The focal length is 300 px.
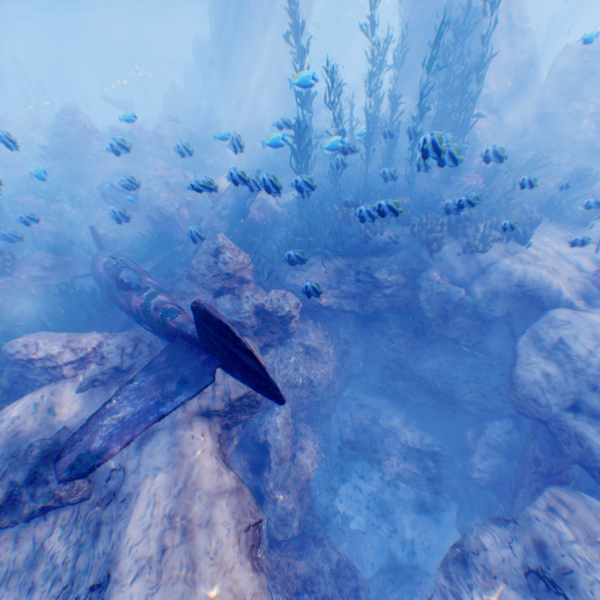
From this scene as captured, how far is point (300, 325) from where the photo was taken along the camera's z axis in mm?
10328

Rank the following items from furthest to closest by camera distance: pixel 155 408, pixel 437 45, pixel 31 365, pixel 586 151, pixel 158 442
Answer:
pixel 586 151 → pixel 437 45 → pixel 31 365 → pixel 158 442 → pixel 155 408

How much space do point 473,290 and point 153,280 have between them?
9887mm

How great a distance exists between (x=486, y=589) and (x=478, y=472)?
5138 millimetres

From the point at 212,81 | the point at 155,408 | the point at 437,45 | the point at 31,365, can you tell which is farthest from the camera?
the point at 212,81

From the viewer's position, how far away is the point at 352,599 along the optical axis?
7.29 metres

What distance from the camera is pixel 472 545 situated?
5379mm

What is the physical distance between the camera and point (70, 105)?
19.4 metres

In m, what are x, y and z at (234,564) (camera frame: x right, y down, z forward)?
(-0.95, 3.85, 4.36)

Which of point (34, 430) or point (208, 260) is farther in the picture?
point (208, 260)

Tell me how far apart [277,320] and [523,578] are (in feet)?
22.0

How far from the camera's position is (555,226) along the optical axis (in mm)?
12320

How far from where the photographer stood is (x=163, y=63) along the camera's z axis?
1394 inches

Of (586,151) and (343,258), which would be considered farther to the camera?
(586,151)

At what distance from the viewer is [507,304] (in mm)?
9445

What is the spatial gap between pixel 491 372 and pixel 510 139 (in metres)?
16.0

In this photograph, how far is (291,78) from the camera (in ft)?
88.2

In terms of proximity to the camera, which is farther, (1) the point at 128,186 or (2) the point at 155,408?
(1) the point at 128,186

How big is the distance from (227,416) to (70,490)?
2762mm

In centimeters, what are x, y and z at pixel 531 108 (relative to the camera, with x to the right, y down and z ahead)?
(1536, -1274, 1994)

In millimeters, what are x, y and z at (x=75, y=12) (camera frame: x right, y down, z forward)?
(-29563, -37834, 39500)

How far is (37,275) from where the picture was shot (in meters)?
10.4

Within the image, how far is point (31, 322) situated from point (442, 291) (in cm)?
1314
